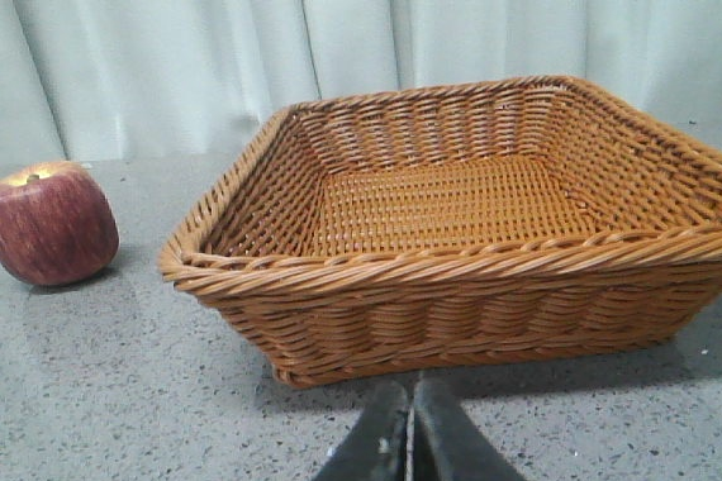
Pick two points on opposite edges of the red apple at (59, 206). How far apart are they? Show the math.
Physical size ≈ 7.4 cm
Endpoints: (59, 161), (59, 285)
Apparent size = 285 - 161 = 124 px
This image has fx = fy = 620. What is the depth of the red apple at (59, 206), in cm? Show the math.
Distance from the camera = focal length * physical size / apparent size = 620 * 7.4 / 124 = 37.0 cm
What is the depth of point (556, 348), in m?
0.261
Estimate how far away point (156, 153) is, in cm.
67.0
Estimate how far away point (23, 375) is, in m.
0.293
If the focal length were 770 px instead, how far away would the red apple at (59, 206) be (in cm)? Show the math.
Distance from the camera = focal length * physical size / apparent size = 770 * 7.4 / 124 = 46.0 cm
